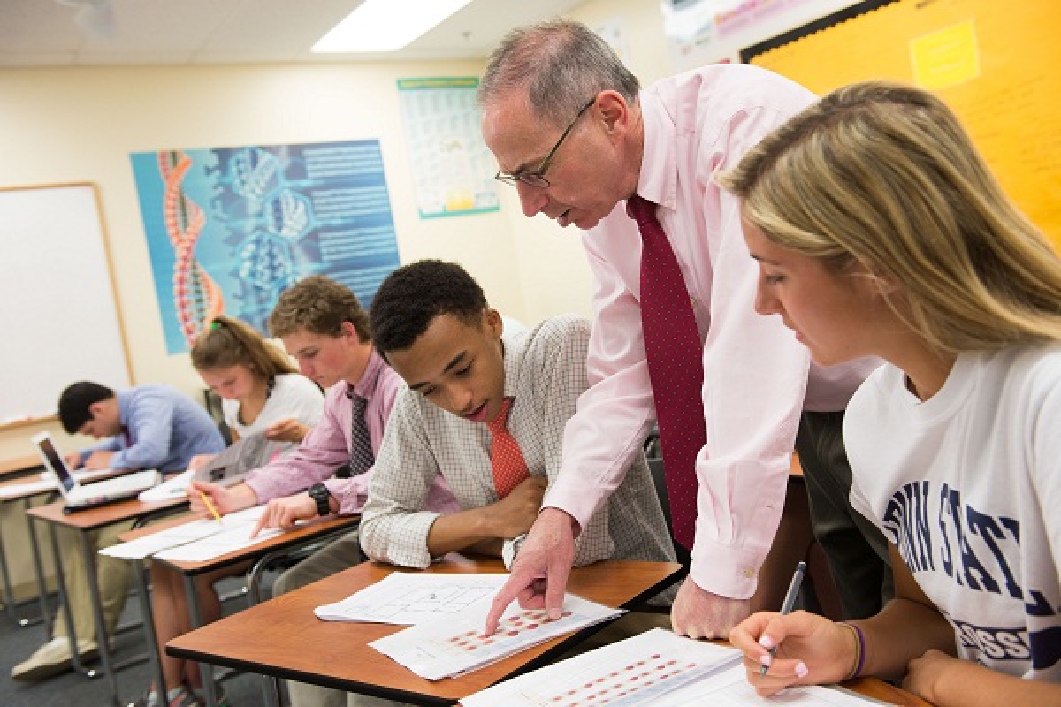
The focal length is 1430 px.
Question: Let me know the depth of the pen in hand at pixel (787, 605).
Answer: Around 1.30m.

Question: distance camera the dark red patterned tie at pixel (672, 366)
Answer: Roughly 1.67m from the viewpoint.

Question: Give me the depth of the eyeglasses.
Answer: 1.60m or so.

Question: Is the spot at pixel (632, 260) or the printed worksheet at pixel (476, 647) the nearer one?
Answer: The printed worksheet at pixel (476, 647) is closest.

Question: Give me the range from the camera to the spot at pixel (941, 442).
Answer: It's roughly 1.25m from the lens.

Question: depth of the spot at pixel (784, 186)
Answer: 1.23m or so.

